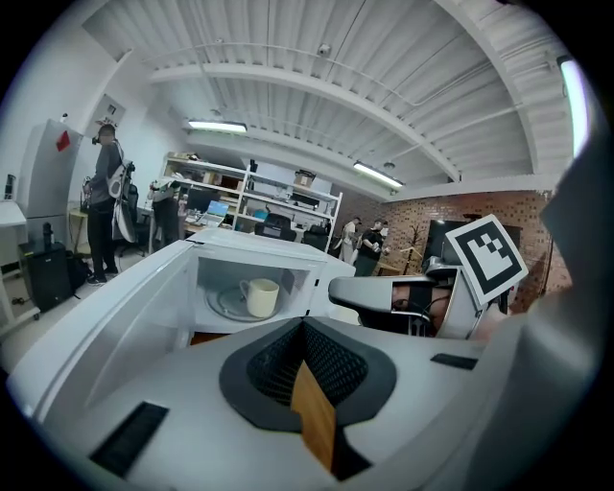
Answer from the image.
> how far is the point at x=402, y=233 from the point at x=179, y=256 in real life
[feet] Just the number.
12.4
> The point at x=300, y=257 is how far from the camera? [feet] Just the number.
1.2
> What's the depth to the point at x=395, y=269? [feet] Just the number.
9.4
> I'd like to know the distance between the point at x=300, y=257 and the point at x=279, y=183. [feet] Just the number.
9.0
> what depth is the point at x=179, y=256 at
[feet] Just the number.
0.6
